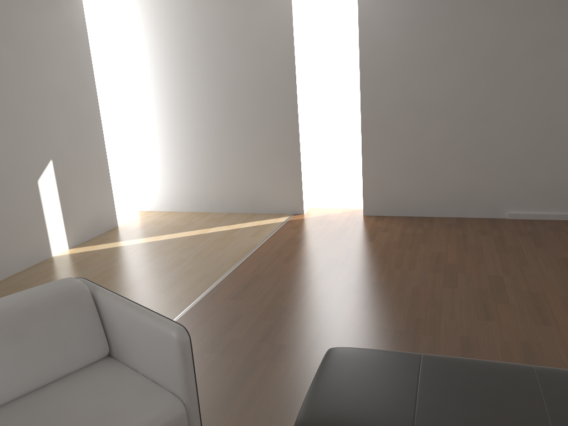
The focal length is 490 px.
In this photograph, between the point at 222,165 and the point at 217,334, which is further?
the point at 222,165

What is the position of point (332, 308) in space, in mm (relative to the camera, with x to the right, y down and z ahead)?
(332, 654, 3364)

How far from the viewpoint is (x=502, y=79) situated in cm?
480

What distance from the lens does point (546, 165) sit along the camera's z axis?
4.87m

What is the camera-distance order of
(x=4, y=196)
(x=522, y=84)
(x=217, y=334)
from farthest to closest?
1. (x=522, y=84)
2. (x=4, y=196)
3. (x=217, y=334)

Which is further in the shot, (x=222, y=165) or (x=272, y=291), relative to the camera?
(x=222, y=165)

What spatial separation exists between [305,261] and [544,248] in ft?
6.74

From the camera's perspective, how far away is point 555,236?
4.50 metres

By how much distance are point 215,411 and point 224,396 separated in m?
0.12

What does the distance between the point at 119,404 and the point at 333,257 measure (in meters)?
2.73

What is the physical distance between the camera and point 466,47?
4.82 metres

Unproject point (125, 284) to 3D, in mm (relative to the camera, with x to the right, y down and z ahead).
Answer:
(-1304, 589, 4035)

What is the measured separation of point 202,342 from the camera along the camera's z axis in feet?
9.95

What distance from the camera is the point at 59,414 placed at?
1.83 m

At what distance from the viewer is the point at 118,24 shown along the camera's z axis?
593 centimetres

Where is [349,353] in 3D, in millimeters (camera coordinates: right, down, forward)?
(288, 620, 2176)

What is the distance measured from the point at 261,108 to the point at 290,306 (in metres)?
2.89

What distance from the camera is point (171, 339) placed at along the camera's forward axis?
6.00 ft

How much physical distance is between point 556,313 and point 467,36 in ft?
9.52

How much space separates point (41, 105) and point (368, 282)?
11.5 ft

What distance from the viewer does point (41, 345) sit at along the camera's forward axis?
6.63 feet

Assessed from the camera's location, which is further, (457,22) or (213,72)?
(213,72)

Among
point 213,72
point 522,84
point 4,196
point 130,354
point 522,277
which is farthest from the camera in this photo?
point 213,72
